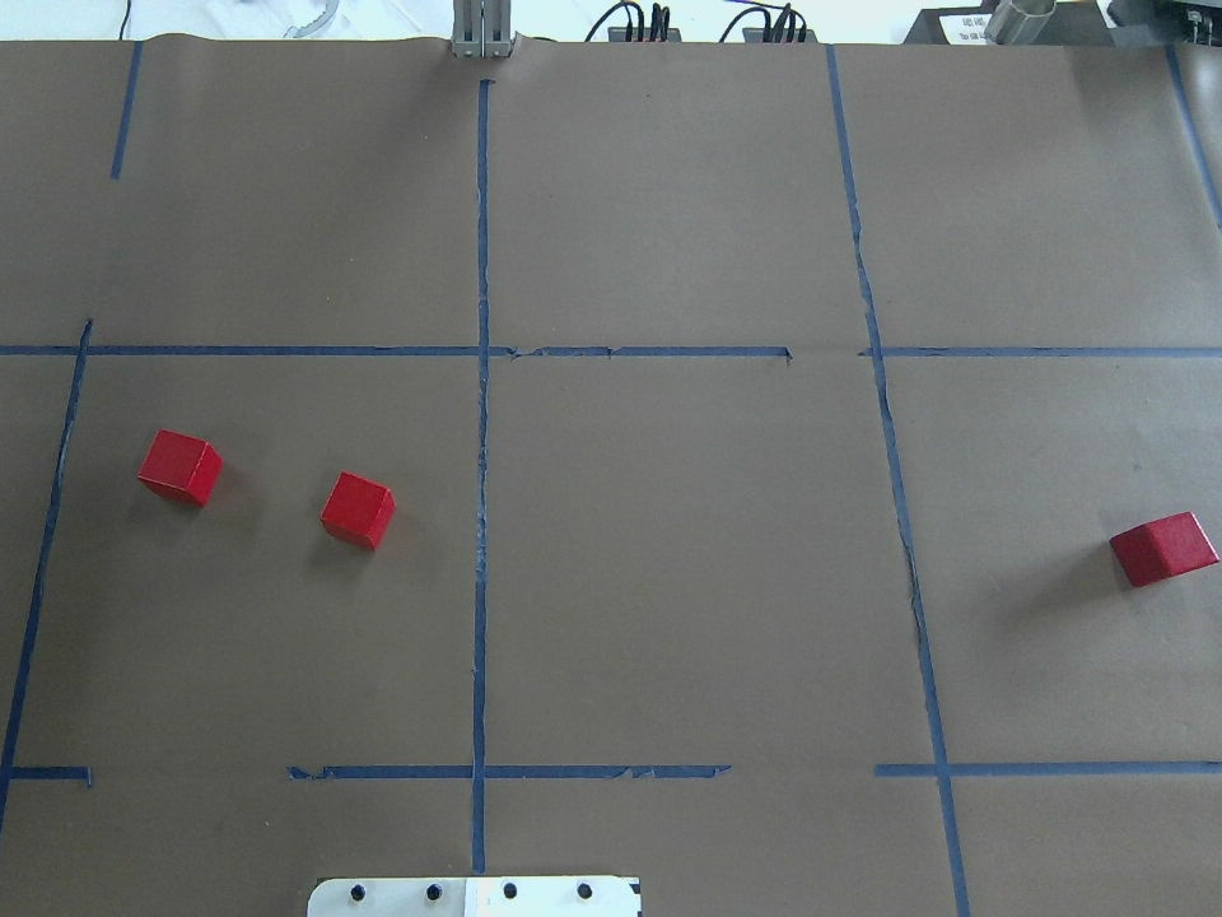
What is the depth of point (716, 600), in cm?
81.7
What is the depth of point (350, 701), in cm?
77.8
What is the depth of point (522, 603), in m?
0.812
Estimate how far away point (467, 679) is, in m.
0.785
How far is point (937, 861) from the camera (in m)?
0.735
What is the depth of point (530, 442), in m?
0.865
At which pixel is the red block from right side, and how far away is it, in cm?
(1158, 552), 78.3 cm
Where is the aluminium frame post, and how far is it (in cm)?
(481, 28), 98.9 cm
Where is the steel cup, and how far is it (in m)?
(1012, 22), 1.074 m
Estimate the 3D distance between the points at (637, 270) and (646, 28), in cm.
39.3
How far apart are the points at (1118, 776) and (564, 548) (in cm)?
51.0
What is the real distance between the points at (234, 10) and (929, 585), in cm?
110.5
